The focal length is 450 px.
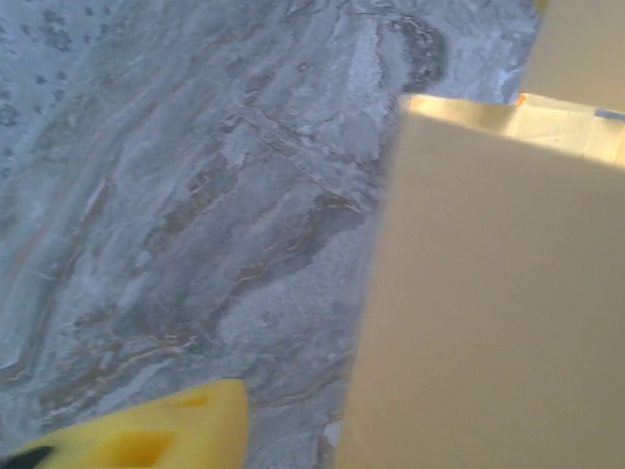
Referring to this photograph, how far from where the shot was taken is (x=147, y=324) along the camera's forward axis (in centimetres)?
40.0

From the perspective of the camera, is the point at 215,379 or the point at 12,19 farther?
the point at 12,19

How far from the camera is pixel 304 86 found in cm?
49.5

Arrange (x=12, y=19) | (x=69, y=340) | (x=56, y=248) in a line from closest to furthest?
1. (x=69, y=340)
2. (x=56, y=248)
3. (x=12, y=19)

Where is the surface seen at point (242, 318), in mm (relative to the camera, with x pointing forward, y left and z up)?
(390, 60, -72)

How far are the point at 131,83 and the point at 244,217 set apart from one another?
0.238 metres

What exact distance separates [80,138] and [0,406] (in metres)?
0.278

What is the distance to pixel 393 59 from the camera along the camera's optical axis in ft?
1.624

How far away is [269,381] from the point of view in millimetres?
364

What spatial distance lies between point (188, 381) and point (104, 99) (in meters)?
0.344

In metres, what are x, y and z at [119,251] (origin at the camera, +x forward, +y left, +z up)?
(0.436, 0.183, -0.016)

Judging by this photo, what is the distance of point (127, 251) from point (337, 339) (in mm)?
218

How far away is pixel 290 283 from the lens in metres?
0.398

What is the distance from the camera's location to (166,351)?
387mm

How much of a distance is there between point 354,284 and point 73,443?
33.1 centimetres

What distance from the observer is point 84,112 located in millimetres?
523

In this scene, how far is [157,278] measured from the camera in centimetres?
41.7

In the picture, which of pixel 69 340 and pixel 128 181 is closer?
pixel 69 340

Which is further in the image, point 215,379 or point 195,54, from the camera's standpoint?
point 195,54

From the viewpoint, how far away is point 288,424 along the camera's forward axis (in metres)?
0.347

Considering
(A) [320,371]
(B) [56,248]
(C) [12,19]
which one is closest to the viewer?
(A) [320,371]

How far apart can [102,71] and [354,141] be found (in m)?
0.325

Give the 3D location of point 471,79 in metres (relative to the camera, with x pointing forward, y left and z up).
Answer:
(0.468, -0.167, 0.163)
